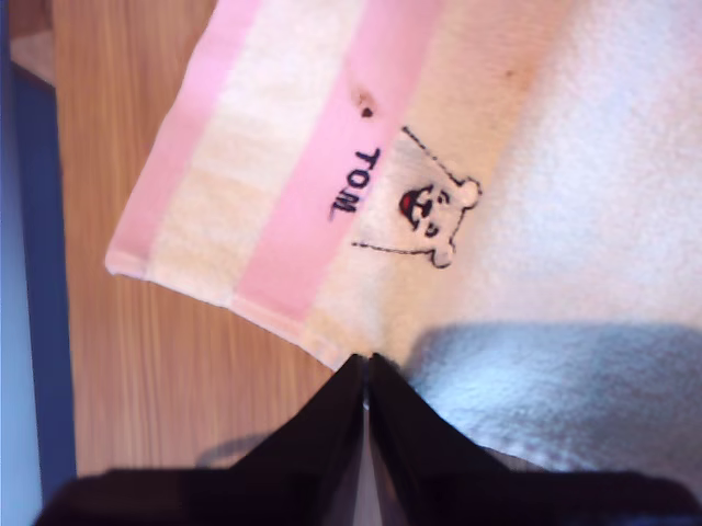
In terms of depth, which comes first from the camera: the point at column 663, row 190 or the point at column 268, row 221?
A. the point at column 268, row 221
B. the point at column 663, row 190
B
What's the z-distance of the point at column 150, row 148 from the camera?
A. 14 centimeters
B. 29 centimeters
A
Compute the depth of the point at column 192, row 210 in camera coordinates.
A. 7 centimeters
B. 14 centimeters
B
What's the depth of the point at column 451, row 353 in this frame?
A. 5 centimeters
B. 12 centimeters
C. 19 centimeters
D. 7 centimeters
B
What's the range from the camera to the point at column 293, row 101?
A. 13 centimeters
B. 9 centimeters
A
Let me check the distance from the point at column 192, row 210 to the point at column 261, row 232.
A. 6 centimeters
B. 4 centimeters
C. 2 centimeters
C
